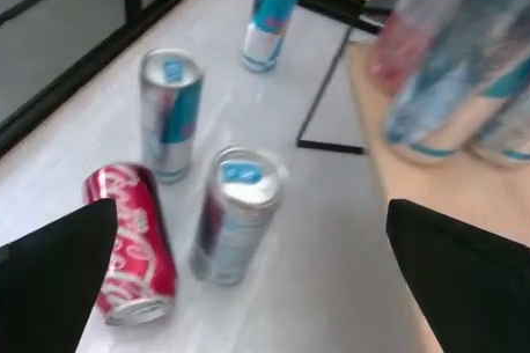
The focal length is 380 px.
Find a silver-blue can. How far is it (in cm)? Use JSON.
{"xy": [521, 4], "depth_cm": 17.7}
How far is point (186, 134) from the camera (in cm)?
34.3
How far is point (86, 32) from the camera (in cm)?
187.3
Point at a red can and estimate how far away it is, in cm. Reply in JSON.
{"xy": [135, 299], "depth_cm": 25.9}
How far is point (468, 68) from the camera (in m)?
0.206
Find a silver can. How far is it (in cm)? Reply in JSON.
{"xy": [171, 75], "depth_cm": 29.9}
